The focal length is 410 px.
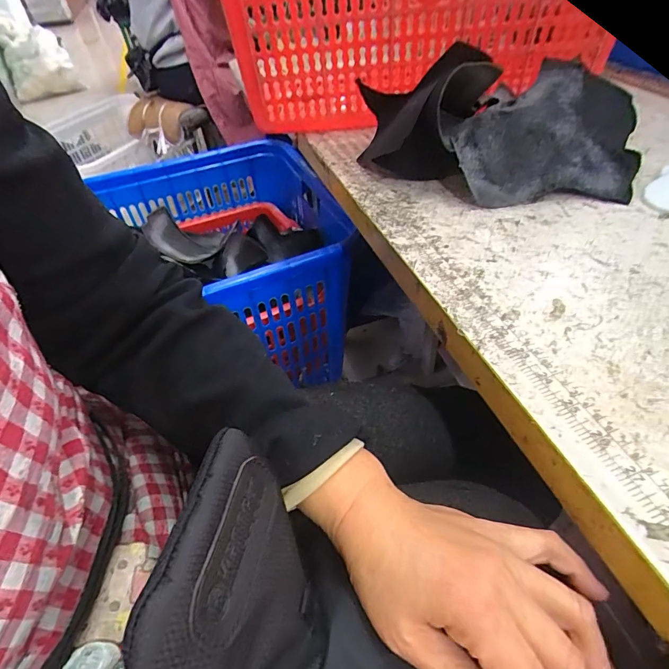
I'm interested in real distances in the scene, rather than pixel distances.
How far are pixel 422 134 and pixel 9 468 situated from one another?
0.431 metres

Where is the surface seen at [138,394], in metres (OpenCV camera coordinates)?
(-0.127, 0.039, 0.266)

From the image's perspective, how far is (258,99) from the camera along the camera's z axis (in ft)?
1.959

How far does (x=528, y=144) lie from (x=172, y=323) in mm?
413

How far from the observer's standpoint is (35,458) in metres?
0.171

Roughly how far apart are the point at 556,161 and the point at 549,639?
0.430 m

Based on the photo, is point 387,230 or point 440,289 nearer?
point 440,289

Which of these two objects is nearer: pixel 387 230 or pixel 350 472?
pixel 350 472

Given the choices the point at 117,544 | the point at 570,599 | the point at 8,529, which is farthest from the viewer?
the point at 117,544

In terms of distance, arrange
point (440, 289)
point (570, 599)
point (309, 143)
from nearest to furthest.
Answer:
point (570, 599) → point (440, 289) → point (309, 143)

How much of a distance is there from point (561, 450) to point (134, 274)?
29.7cm

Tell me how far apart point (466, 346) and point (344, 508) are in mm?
162

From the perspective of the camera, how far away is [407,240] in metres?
0.421

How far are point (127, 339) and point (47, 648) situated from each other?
15.6 centimetres

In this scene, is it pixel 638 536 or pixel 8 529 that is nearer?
pixel 8 529

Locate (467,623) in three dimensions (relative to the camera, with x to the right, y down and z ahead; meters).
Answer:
(0.061, 0.133, 0.189)

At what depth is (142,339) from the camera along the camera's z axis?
10.16 inches

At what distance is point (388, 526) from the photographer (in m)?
0.228

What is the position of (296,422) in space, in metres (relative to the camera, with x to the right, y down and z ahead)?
(-0.024, 0.054, 0.254)

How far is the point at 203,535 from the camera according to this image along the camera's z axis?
6.14 inches

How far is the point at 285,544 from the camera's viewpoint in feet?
0.667

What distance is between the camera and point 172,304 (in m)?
0.274

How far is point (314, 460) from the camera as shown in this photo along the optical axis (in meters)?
0.245
